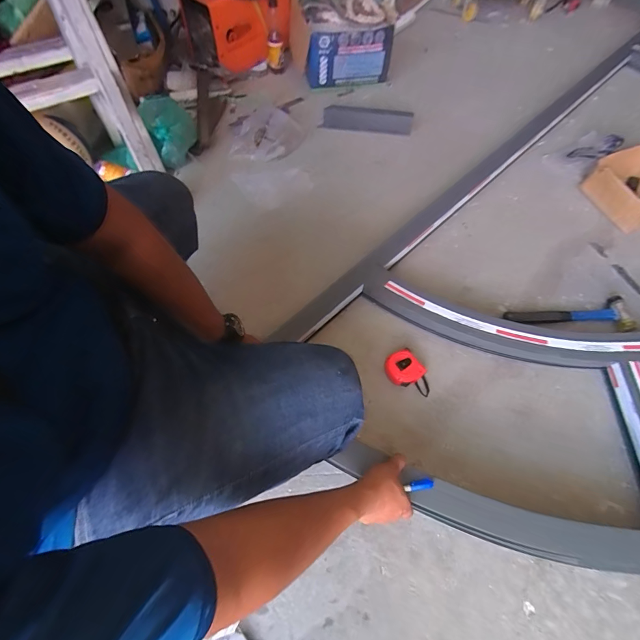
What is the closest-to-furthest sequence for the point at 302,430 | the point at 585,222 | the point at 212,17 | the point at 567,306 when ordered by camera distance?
the point at 302,430
the point at 567,306
the point at 585,222
the point at 212,17

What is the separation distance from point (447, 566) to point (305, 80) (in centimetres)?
154.4

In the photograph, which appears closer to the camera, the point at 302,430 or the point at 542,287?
the point at 302,430

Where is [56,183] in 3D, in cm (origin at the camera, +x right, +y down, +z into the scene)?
(-24.2, -12.5, 33.7)

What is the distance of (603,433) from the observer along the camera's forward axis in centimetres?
77.2

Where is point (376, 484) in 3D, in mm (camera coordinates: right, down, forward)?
(80, 235, 523)

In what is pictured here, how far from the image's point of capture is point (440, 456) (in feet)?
2.441

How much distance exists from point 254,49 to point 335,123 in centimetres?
45.2

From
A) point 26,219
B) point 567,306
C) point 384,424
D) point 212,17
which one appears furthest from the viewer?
point 212,17

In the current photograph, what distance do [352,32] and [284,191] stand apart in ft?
1.992

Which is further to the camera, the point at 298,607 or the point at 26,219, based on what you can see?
the point at 298,607

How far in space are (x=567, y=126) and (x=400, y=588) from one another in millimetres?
1495

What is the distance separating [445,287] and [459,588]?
2.091 feet

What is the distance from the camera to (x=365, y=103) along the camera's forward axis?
139.8 cm

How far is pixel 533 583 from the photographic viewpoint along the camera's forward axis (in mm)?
641

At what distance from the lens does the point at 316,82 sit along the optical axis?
1.362 metres

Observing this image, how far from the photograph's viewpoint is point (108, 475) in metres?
0.376

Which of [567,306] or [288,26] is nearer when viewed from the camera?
[567,306]

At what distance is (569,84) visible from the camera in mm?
1688

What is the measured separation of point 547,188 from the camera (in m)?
1.189

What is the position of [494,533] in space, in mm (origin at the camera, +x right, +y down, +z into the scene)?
(279, 341, 586)

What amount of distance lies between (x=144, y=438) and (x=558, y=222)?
122.1 centimetres

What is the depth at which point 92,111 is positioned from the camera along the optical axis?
1.084 m
